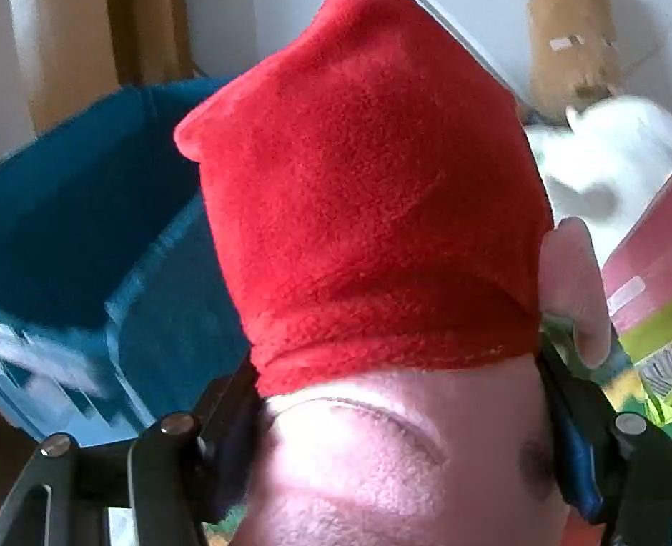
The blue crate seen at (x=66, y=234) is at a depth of 559 mm.
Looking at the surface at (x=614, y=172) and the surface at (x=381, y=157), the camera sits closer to the surface at (x=381, y=157).
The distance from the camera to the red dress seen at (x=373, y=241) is 82 mm.
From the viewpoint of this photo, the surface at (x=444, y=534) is 64 mm away.
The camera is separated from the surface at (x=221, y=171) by 97 mm.
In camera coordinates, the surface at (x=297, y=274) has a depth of 86 mm.
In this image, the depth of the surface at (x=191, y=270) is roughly 259 mm.
